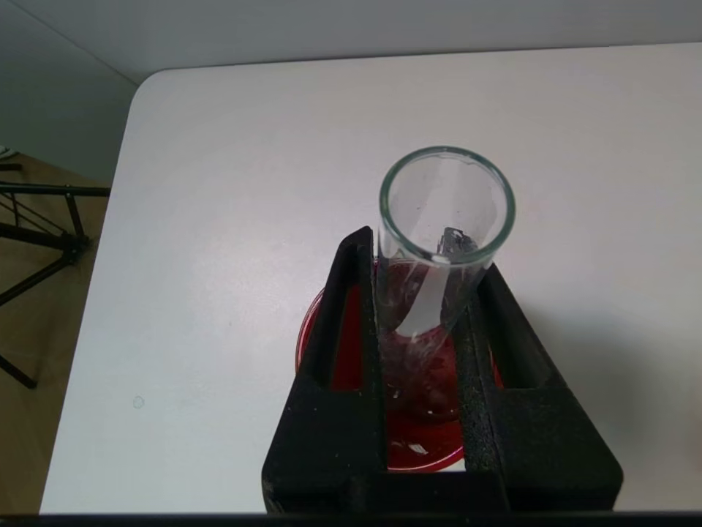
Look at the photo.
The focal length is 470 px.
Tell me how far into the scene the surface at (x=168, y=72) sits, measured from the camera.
~37.2 centimeters
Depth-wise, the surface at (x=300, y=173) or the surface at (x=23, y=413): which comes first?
the surface at (x=300, y=173)
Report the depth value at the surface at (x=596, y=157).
~25.1 centimeters
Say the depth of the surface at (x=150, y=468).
~31.2 centimeters
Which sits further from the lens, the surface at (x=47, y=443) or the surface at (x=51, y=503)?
the surface at (x=47, y=443)
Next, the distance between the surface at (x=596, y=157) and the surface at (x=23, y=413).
~162.0 centimeters
